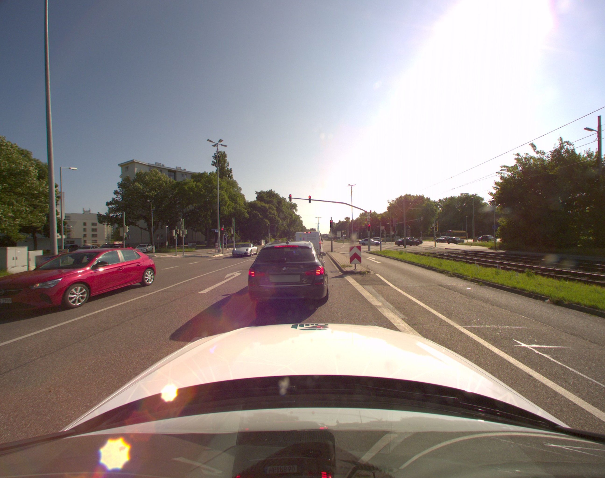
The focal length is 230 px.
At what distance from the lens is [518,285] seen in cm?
648

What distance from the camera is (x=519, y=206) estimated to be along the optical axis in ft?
82.3

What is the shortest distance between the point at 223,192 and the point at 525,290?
49052mm

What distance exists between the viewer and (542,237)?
23.1 metres

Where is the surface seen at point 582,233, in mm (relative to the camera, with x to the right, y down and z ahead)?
(24566, -372, 20210)

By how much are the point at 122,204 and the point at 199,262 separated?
4072 cm

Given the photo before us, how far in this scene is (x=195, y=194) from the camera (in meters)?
48.2

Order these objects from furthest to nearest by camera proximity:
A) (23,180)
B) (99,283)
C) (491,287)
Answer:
(23,180) → (491,287) → (99,283)

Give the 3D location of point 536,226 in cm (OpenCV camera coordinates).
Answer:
(2443, -117, 2407)

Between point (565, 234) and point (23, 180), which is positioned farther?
point (565, 234)

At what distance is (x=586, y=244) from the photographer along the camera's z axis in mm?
19139

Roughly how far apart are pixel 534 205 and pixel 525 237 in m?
4.96

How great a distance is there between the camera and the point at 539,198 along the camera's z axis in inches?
857

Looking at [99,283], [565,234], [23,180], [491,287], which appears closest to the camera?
[99,283]

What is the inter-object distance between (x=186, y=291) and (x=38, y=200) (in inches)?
997

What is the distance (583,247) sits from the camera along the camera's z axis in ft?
63.3

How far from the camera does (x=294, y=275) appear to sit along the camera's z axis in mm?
4778

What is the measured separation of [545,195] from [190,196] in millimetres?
56091

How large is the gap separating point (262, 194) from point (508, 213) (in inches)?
2188

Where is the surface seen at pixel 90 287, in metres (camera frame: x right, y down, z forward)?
(-5.82, 1.33, 6.10)

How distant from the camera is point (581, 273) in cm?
946

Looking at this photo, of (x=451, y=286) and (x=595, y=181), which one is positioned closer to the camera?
(x=451, y=286)

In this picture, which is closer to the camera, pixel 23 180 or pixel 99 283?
pixel 99 283
